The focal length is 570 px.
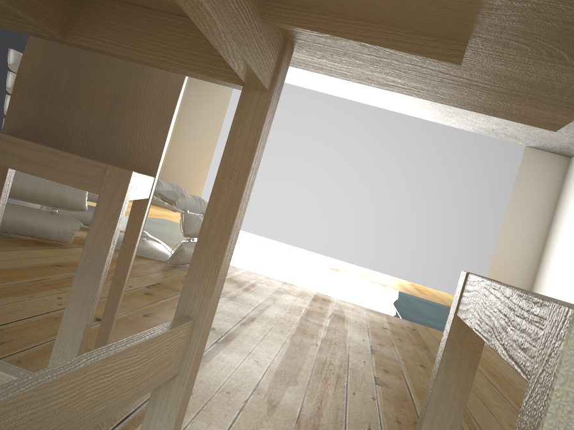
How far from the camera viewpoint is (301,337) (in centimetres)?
224

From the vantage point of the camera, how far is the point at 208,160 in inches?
361

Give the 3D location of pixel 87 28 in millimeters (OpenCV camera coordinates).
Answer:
(-355, -333, 1010)

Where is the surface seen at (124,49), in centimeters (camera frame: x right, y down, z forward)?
(-28, -29, 100)

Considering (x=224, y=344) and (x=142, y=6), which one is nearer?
(x=142, y=6)

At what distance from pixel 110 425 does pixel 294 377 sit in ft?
2.41

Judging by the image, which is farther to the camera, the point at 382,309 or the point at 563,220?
the point at 563,220

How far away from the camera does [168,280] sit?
8.54 feet

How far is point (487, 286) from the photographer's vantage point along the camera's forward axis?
0.53 metres

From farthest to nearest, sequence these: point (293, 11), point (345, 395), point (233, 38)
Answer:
1. point (345, 395)
2. point (293, 11)
3. point (233, 38)

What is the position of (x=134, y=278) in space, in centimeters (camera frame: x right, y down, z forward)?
(-64, 27, 242)

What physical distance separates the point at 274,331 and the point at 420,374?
1.92ft

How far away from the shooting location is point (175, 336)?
2.84ft

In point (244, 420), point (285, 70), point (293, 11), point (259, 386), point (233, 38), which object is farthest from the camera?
point (259, 386)

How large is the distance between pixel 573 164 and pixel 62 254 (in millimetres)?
7845

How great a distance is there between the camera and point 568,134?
7345 millimetres

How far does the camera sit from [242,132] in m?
0.95

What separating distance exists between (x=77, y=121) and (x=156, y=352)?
676mm

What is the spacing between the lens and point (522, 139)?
8.29 meters

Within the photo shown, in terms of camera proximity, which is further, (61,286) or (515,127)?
(515,127)

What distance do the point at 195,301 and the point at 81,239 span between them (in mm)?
2323

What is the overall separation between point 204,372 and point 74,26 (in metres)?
0.87

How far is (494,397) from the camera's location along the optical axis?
222 centimetres
